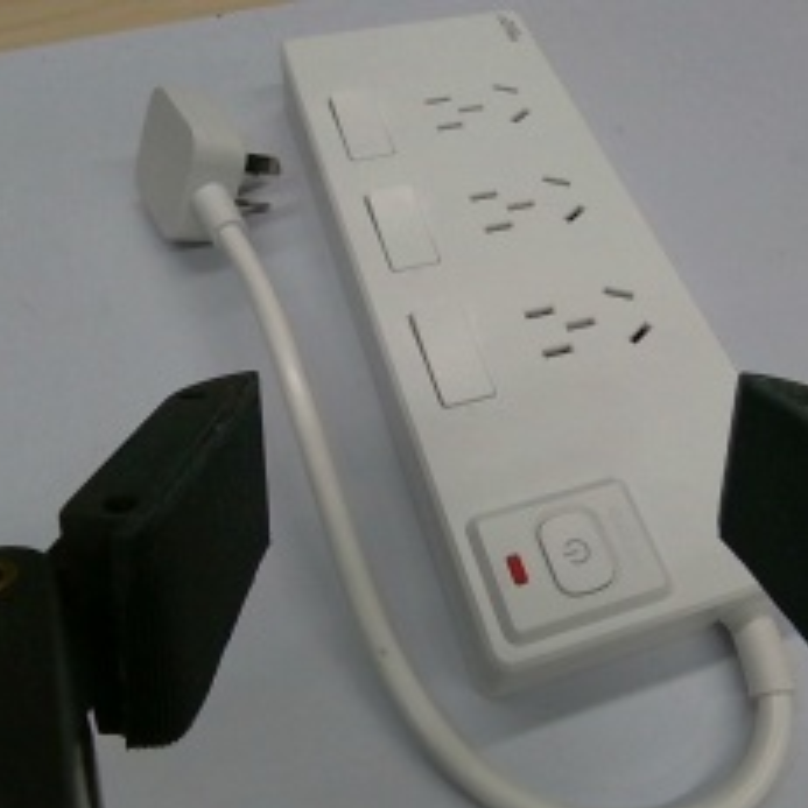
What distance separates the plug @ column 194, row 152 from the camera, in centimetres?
20.8 centimetres.
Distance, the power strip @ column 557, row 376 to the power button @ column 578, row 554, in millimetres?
48 millimetres.
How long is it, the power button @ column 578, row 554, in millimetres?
19 millimetres.
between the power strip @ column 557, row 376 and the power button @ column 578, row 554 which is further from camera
The power strip.
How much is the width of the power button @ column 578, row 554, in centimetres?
1.3 centimetres.
